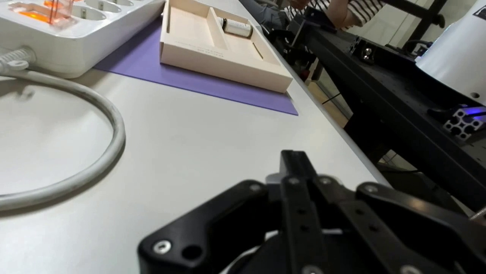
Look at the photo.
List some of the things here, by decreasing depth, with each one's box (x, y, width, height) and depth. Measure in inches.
- white cylindrical battery: [218, 17, 34, 21]; 21.3 in
- wooden tray: [160, 0, 133, 93]; 18.0 in
- purple mat: [94, 20, 204, 95]; 13.2 in
- white power strip: [0, 0, 164, 78]; 10.6 in

